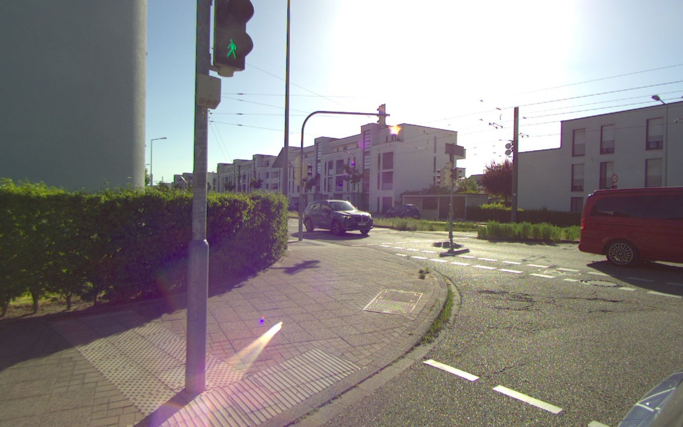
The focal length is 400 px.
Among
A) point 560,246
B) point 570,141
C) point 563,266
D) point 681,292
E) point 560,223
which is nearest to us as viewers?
point 681,292

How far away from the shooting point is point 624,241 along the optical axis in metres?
10.1

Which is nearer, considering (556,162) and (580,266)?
(580,266)

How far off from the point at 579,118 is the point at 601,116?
5.64ft

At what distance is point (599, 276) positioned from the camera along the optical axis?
840cm

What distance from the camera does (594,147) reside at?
3383 cm

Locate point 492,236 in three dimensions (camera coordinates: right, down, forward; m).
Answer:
(6.73, 0.91, 16.61)

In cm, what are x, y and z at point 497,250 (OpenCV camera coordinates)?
(511, 106, 1225)

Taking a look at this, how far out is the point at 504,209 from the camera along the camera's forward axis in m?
36.9

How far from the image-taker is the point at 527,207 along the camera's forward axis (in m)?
39.1

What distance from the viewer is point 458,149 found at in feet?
207

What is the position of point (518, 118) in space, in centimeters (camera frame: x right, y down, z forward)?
(1667, -806, 3527)

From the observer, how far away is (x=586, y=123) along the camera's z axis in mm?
34341

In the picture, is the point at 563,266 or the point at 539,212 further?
the point at 539,212

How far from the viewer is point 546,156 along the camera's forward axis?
37.4 metres

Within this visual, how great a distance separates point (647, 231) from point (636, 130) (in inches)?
1093

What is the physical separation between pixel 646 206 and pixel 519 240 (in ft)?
19.0

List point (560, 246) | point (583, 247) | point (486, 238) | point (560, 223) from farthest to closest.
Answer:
point (560, 223) → point (486, 238) → point (560, 246) → point (583, 247)

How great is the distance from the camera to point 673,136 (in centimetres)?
2920

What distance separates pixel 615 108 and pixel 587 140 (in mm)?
3106

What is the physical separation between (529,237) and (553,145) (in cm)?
2516

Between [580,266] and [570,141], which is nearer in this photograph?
[580,266]

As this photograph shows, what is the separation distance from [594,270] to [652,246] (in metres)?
2.33
